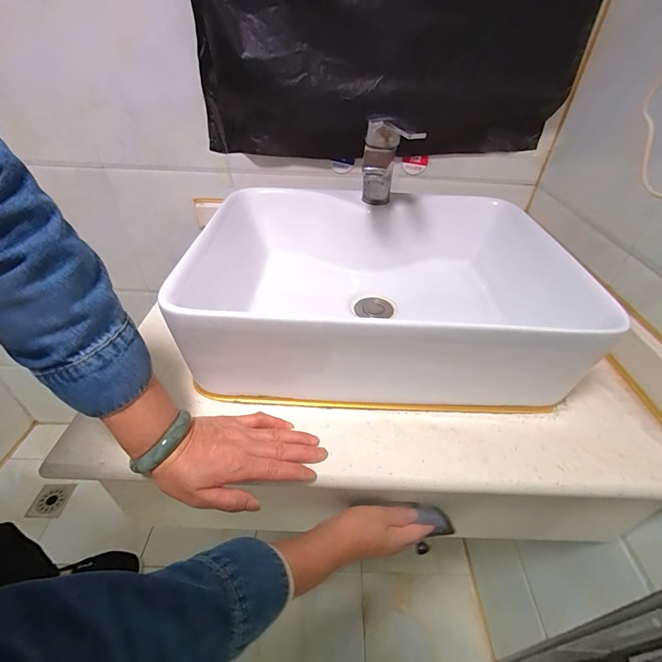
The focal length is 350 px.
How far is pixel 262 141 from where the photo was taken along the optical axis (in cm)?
66.0

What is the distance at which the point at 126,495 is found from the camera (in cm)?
43.2

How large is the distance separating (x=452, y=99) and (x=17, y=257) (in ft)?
2.182

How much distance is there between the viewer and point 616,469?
1.189 feet

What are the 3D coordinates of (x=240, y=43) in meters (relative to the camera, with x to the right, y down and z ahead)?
(-0.141, -0.446, 0.551)

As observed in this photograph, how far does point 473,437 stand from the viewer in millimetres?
388

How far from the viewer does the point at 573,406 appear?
1.409 ft

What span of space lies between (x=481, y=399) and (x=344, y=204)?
367mm

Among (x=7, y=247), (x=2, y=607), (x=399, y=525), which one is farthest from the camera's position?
(x=399, y=525)

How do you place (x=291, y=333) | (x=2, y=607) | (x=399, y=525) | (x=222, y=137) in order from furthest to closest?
1. (x=222, y=137)
2. (x=399, y=525)
3. (x=291, y=333)
4. (x=2, y=607)

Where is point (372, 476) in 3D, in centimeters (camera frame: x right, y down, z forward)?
(4.2, 14.7, 35.0)

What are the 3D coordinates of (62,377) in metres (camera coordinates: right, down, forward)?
(-0.208, 0.037, 0.271)

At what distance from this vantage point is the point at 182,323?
1.114 feet

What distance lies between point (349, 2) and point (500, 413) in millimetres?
615

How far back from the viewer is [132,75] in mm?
612

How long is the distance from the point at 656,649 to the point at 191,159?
3.873ft

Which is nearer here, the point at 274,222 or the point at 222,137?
the point at 274,222

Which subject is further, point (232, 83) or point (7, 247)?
point (232, 83)

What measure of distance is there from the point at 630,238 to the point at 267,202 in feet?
1.801

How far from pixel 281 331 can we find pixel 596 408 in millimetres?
403

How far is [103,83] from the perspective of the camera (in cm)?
61.9

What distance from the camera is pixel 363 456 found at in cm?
36.5
